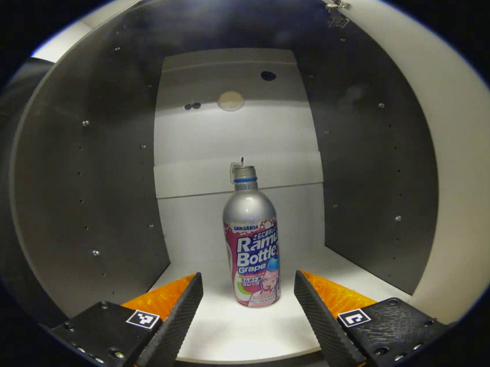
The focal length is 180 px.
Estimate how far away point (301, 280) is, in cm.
12.8
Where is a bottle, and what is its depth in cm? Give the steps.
Location: (250, 214)
Opposite edges: (224, 235), (277, 229)
Apparent size = √((277 − 224)² + (235 − 229)²) = 53 px
Physical size ≈ 5.8 cm
Depth = focal length × physical size / apparent size = 180 × 5.8 / 53 = 19.7 cm
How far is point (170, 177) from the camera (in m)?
0.358
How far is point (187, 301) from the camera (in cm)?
9.9
